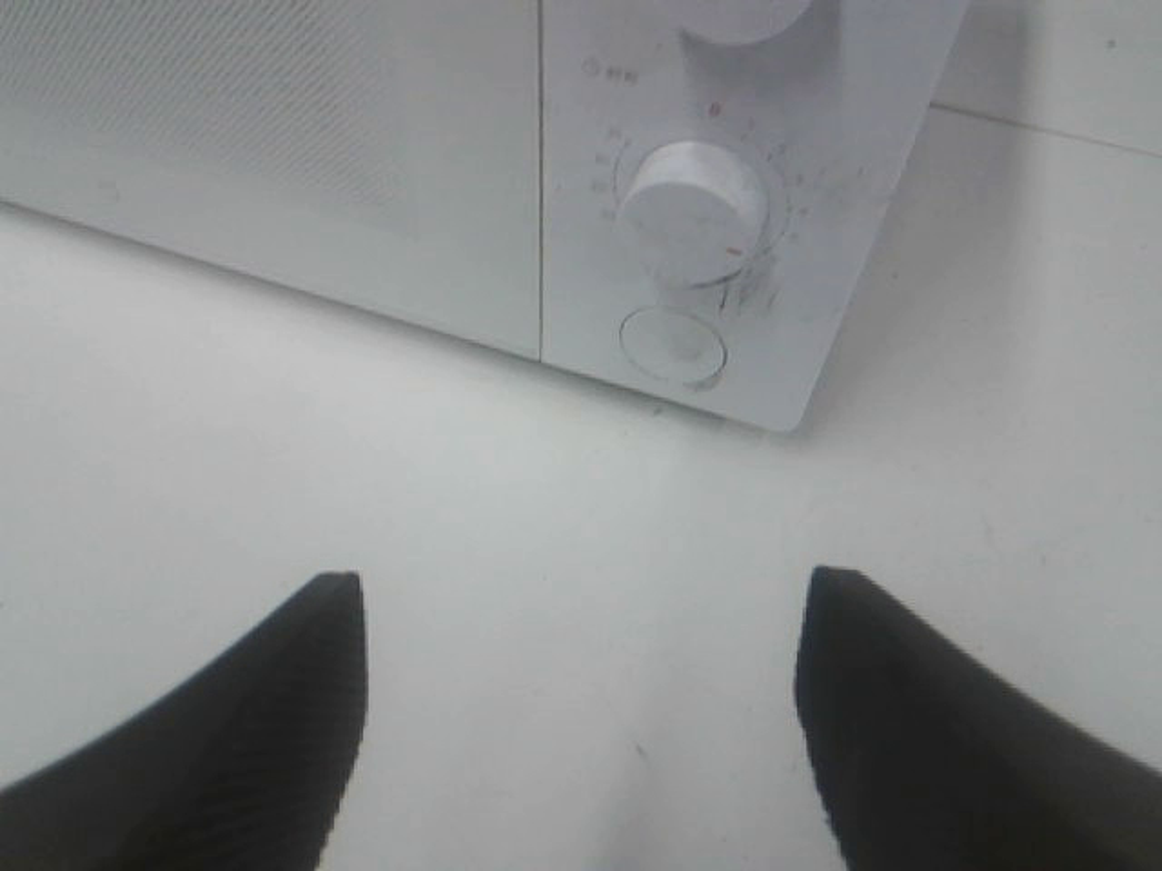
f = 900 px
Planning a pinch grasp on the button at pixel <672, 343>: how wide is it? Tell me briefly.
1.4 inches or so.
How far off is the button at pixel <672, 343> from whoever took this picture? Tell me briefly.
About 11.7 inches.
